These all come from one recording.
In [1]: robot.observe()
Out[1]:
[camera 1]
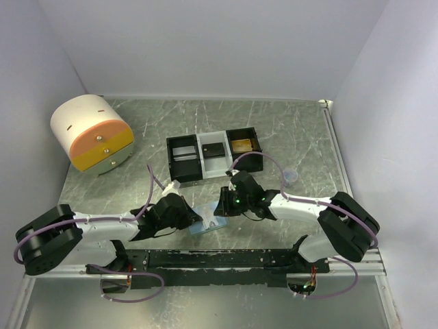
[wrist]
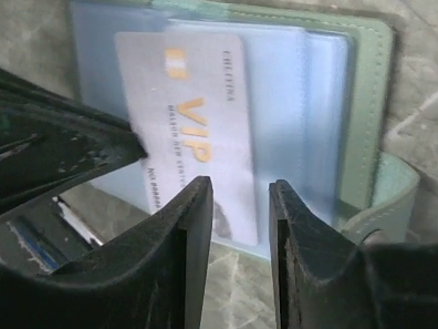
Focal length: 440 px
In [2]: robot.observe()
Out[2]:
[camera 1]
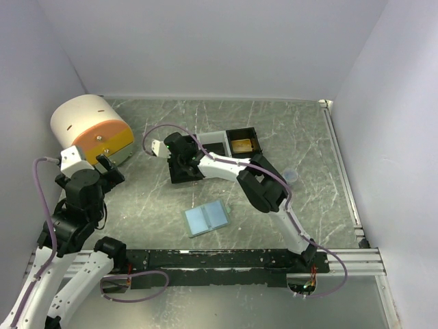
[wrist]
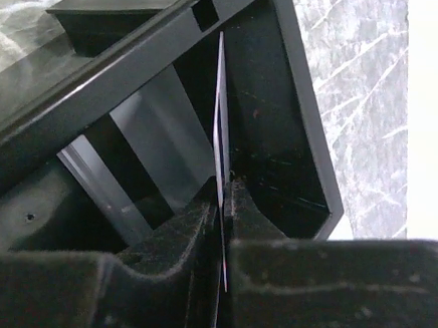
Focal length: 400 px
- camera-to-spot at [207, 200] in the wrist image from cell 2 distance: 4.8 inches
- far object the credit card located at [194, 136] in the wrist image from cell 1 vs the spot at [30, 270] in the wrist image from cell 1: the spot at [30, 270] in the wrist image from cell 1
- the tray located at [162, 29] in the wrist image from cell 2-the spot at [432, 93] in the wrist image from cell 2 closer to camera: the tray located at [162, 29] in the wrist image from cell 2
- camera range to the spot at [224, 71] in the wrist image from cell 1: 6.0 inches
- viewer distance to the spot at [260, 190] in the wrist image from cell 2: 7.5 inches
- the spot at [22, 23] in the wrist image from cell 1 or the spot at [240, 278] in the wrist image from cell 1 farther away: the spot at [22, 23] in the wrist image from cell 1
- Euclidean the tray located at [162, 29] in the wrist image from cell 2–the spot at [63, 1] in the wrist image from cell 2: 2.9 inches
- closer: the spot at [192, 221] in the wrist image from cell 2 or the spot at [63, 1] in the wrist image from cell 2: the spot at [192, 221] in the wrist image from cell 2
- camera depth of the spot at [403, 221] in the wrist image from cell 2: 19.6 inches
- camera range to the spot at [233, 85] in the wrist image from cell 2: 5.9 inches
